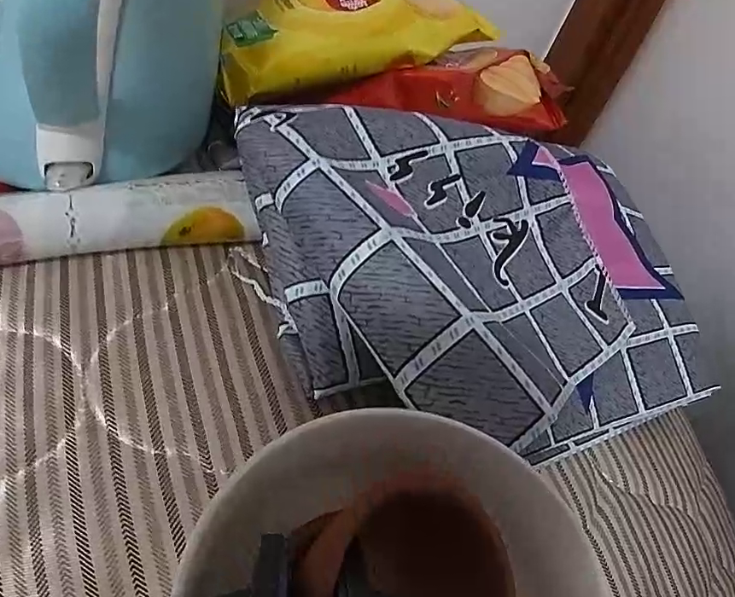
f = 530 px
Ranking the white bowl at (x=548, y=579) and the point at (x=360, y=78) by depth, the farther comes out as the point at (x=360, y=78).
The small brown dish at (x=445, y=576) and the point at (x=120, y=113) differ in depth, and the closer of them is the small brown dish at (x=445, y=576).
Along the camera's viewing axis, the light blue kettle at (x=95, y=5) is 14cm out.
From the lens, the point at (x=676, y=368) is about 28cm away.
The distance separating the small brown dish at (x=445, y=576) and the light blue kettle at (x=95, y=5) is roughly 21cm.
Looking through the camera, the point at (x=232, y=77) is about 29cm away.
